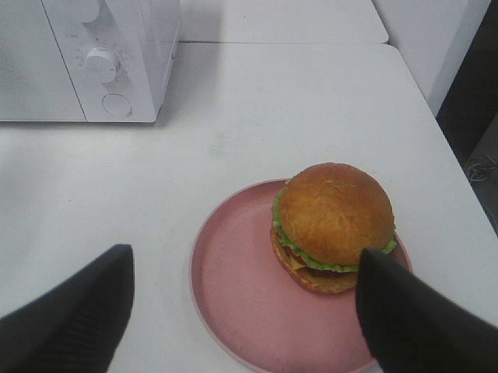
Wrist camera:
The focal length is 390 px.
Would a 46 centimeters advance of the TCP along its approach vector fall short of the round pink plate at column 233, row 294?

no

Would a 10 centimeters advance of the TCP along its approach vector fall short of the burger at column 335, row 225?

yes

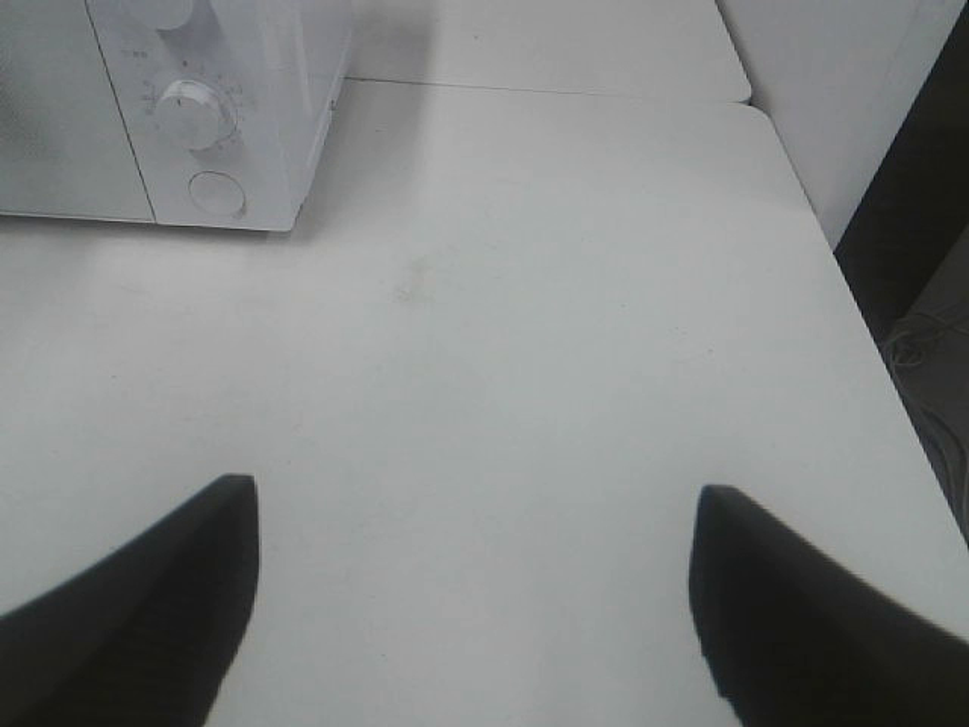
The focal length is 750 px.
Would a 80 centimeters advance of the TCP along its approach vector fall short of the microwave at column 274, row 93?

no

